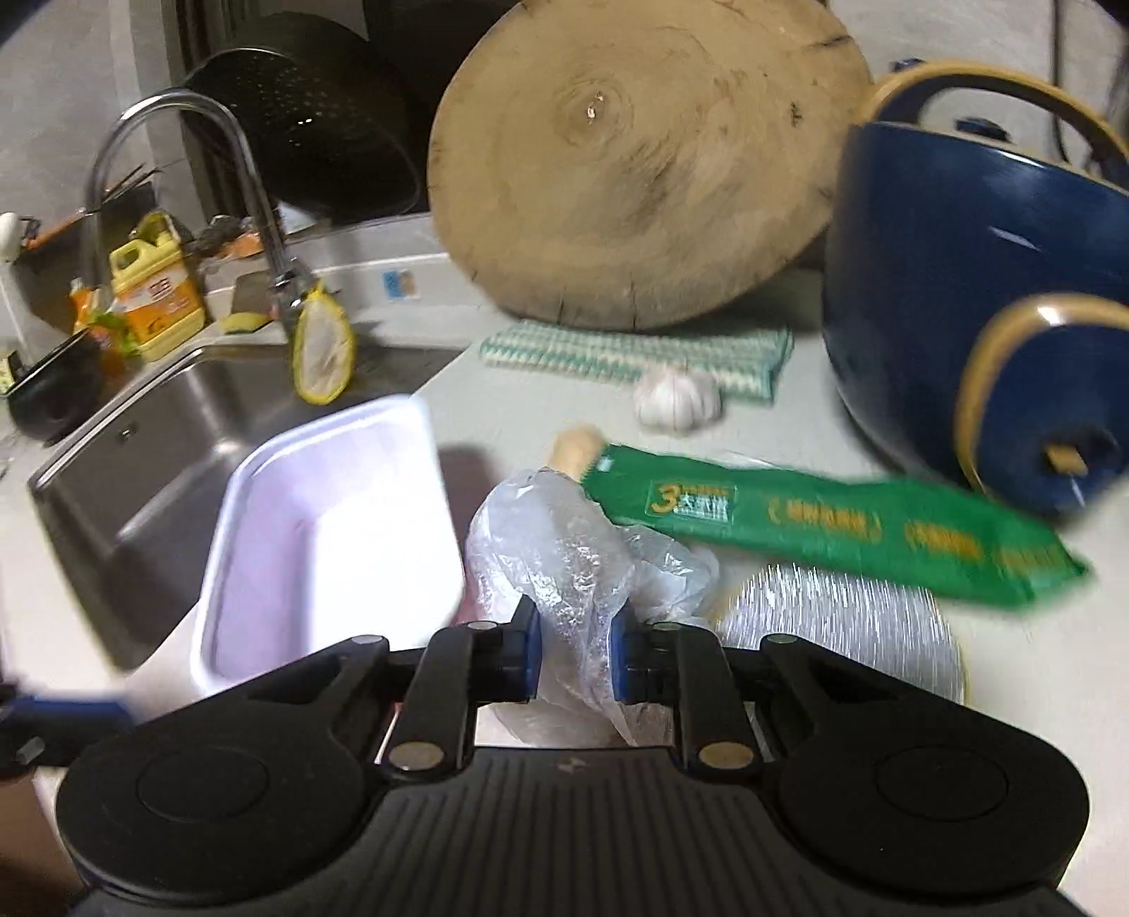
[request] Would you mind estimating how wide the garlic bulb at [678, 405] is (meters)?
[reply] Roughly 0.038 m.
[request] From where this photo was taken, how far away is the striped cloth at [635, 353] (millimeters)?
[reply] Somewhere near 367 mm.
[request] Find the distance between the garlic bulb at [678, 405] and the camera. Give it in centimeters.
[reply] Somewhere near 29.8 cm.
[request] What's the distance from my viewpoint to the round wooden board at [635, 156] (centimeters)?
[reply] Depth: 32.8 cm.
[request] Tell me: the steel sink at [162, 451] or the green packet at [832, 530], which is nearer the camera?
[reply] The green packet is nearer.
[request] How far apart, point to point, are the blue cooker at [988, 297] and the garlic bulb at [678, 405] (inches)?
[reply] ~7.3 in
